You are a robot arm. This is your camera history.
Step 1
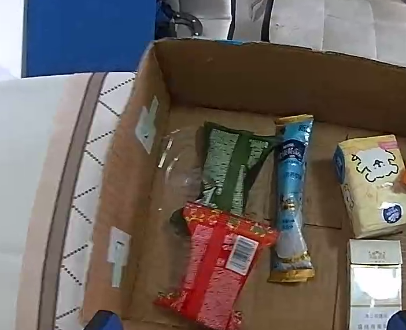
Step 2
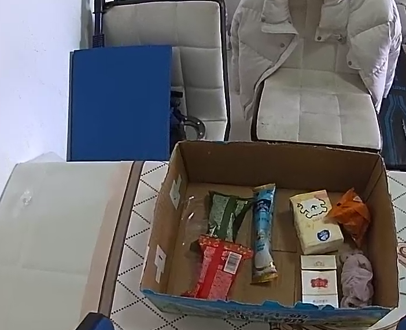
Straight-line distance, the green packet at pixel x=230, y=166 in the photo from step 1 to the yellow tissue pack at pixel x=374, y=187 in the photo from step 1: 13.8 cm.
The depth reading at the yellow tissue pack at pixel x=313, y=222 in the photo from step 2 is 52.8 cm.
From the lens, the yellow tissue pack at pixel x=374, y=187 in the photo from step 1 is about 30.4 cm away.
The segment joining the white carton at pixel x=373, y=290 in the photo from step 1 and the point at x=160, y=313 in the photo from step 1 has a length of 21.2 cm.
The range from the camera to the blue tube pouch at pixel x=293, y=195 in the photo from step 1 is 33.6 cm.
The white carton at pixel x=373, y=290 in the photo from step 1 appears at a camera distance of 29.6 cm.
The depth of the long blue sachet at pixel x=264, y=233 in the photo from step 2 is 55.6 cm.
